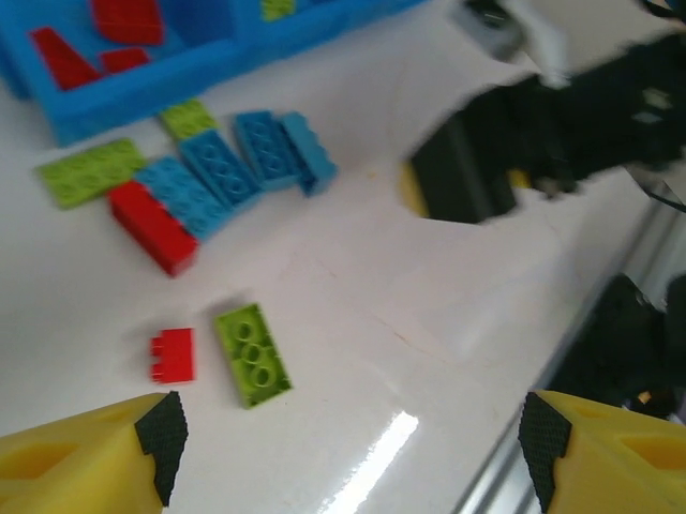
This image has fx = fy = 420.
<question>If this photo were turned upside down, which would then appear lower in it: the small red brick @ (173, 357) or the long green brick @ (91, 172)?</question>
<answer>the long green brick</answer>
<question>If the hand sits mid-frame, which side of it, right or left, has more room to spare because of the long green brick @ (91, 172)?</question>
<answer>right</answer>
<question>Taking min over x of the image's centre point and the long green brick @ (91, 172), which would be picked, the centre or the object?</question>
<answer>the object</answer>
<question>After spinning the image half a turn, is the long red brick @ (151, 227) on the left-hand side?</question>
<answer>no</answer>
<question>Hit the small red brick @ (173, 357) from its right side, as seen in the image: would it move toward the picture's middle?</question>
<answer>no</answer>
